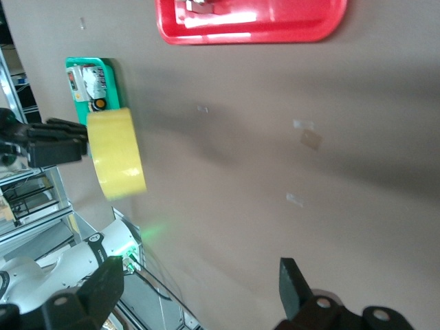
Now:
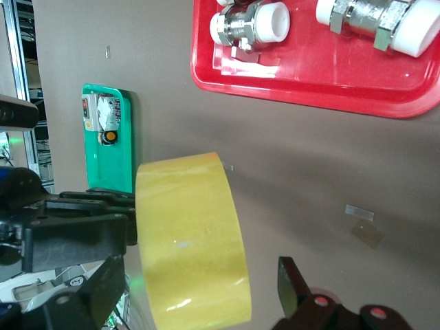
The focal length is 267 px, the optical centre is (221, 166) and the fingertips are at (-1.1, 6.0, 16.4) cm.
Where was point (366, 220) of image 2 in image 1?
[309, 129]
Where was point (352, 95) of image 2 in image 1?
[283, 28]
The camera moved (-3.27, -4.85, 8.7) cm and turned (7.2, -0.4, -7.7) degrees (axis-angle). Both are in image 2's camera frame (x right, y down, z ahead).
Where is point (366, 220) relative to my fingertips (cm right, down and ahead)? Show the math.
In image 1: (309, 129)
Lens distortion: small
Corrected for the turn = (309, 129) rotated by (-7.2, 0.4, 7.7) degrees = (312, 175)
Disparity in x = 312 - 366 = -54 px
Pixels from centre = 312 - 221 = 91 px
Depth = (focal length · move right - pixels from centre · move ahead) / disparity = (267 · (-3.27) - 91 · 8.7) / (-54) = (-873.09 - 791.7) / (-54) = -1664.79 / (-54) = 30.8 cm
Right of the camera ≈ 17.0 cm
Down from the camera ≈ 6.3 cm
Offset = (right, down, depth) - fingertips = (17.0, 6.3, 30.8) - (-1.1, 6.0, 16.4) = (18.1, 0.3, 14.4) cm
Between the fingers? no
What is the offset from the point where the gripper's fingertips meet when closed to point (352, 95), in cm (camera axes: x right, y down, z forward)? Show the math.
In image 1: (283, 28)
Lens distortion: small
Corrected for the turn = (283, 28) rotated by (-7.2, 0.4, 7.7) degrees = (297, 77)
Disparity in x = 297 - 352 = -55 px
Pixels from centre = 297 - 221 = 76 px
Depth = (focal length · move right - pixels from centre · move ahead) / disparity = (267 · (-3.27) - 76 · 8.7) / (-55) = (-873.09 - 661.2) / (-55) = -1534.29 / (-55) = 27.9 cm
Right of the camera = (x - centre x) · depth / focal length = (352 - 221) · 27.9 / 267 = 13.7 cm
Down from the camera = (y - centre y) · depth / focal length = (95 - 166) · 27.9 / 267 = -7.4 cm
Offset = (right, down, depth) - fingertips = (13.7, -7.4, 27.9) - (-1.1, 6.0, 16.4) = (14.8, -13.4, 11.5) cm
Between the fingers? no
